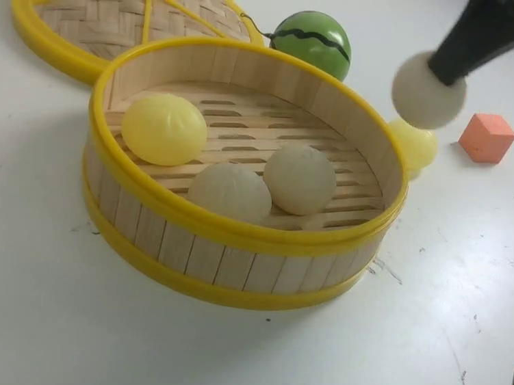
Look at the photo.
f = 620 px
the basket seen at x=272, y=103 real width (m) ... 0.196
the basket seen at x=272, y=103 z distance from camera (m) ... 0.520
